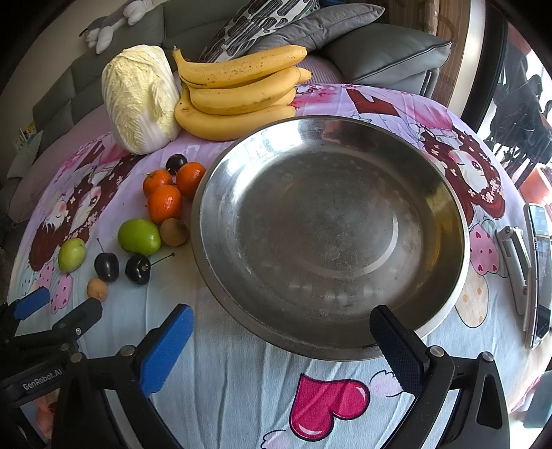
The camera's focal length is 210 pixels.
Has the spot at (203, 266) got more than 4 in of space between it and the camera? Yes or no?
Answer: Yes.
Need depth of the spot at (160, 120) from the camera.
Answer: The camera is separated from the spot at (160, 120) by 7.9 in.
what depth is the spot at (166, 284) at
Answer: Judging by eye, the spot at (166, 284) is 6.3 in from the camera.
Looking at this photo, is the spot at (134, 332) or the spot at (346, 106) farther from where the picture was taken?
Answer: Looking at the spot at (134, 332) and the spot at (346, 106), the one further back is the spot at (346, 106).
